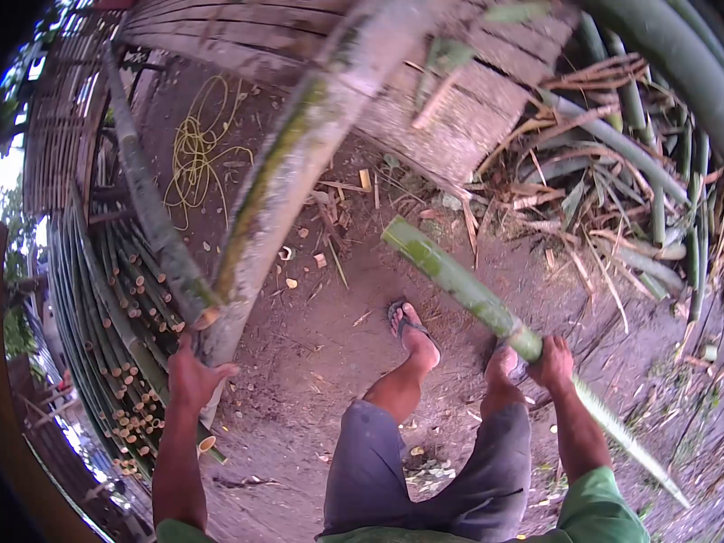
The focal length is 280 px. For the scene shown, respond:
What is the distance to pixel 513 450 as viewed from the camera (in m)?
0.348

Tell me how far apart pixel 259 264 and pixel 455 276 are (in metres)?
0.348

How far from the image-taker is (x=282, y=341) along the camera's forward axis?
1.105 metres

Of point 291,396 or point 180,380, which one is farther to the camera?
point 291,396

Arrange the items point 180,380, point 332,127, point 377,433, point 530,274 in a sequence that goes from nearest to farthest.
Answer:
point 332,127 → point 180,380 → point 377,433 → point 530,274

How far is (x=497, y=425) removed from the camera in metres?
0.415

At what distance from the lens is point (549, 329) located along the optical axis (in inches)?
27.83

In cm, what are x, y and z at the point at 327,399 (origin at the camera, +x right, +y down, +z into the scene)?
(-15.1, 53.5, 107.7)

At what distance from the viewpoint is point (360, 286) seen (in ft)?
3.061

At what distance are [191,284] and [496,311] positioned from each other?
0.495 m

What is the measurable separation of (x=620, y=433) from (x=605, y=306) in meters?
0.410

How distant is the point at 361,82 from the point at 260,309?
106.7 centimetres

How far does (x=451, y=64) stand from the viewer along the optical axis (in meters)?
0.174

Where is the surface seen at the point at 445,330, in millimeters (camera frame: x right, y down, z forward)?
(264, 189, 852)

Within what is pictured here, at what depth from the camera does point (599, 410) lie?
1.481ft

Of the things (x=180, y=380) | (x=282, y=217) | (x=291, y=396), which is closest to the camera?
(x=282, y=217)

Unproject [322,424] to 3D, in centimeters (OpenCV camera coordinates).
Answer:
(-18.6, 67.4, 109.3)

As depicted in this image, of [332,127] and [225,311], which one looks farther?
[225,311]

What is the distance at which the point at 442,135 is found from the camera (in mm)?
198

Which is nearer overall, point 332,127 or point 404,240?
point 332,127

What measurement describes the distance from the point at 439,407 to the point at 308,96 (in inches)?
41.06

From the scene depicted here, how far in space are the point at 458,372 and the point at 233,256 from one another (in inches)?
33.09

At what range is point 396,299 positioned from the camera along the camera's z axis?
0.888m
